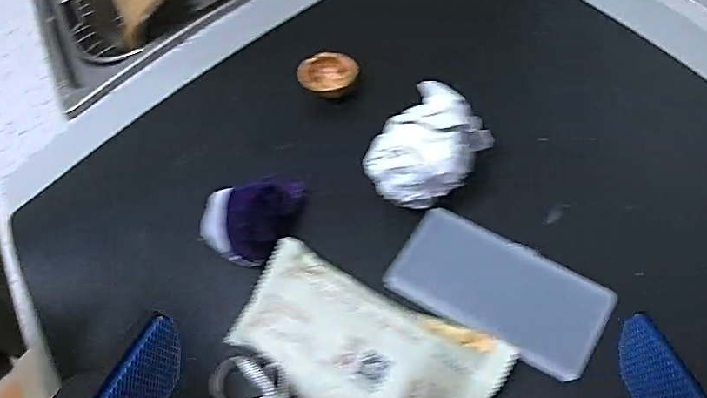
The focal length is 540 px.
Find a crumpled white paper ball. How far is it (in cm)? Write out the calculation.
Pixel: (422, 145)
Edge pixels: (384, 199), (468, 103)
Size in the image = sqrt((468 - 384)**2 + (199 - 103)**2) = 128 px
True size ~ 6.7 cm
Distance = focal length * true size / size in the image = 540 * 6.7 / 128 = 28.3 cm
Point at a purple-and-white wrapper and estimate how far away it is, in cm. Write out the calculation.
Pixel: (252, 219)
Edge pixels: (237, 264), (264, 179)
Size in the image = sqrt((264 - 237)**2 + (264 - 179)**2) = 89 px
True size ~ 4.9 cm
Distance = focal length * true size / size in the image = 540 * 4.9 / 89 = 29.7 cm
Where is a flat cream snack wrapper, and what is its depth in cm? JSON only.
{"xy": [370, 354], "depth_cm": 22.8}
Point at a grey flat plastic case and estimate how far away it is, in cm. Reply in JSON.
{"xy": [500, 293], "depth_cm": 25.7}
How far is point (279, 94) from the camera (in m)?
0.361
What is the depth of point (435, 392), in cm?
22.3
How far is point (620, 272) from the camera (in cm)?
26.1
